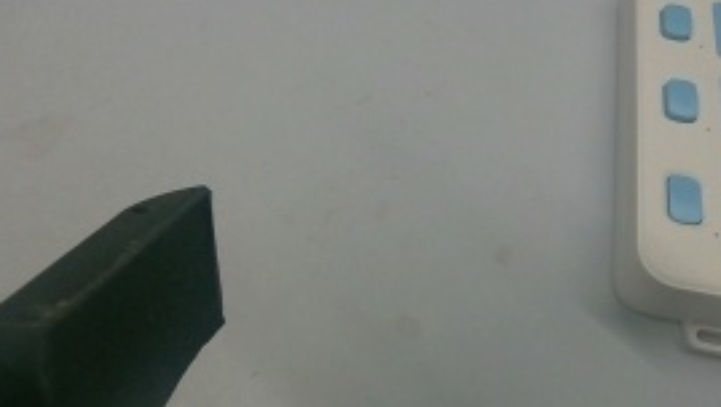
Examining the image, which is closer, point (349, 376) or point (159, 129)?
point (349, 376)

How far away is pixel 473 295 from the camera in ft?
0.663

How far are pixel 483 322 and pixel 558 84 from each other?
0.378 ft

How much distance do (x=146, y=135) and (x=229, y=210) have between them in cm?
5.3

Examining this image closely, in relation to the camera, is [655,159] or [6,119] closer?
[655,159]

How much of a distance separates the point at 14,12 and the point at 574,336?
288 millimetres

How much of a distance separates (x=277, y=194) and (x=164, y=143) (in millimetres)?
54

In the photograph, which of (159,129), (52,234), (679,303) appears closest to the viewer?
(679,303)

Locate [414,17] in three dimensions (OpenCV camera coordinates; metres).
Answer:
(0.026, -0.089, 0.273)

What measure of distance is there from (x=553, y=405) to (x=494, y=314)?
3.4 cm

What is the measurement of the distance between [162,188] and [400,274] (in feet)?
0.323

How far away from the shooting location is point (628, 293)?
0.613 ft

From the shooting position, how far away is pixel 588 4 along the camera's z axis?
0.890ft

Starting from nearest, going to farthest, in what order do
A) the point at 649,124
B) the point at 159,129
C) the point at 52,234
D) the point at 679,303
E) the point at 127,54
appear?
the point at 679,303, the point at 649,124, the point at 52,234, the point at 159,129, the point at 127,54

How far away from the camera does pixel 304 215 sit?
0.732ft

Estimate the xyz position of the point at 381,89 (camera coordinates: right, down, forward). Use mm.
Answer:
(10, -49, 251)

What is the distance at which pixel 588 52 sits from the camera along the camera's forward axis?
255 millimetres

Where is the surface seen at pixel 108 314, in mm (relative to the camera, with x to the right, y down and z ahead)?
(-29, 13, 73)

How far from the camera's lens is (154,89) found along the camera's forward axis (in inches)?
10.23

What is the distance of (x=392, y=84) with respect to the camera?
25.3 centimetres

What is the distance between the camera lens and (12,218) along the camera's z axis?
231mm

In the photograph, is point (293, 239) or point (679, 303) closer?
point (679, 303)

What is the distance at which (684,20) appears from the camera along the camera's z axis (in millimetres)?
219
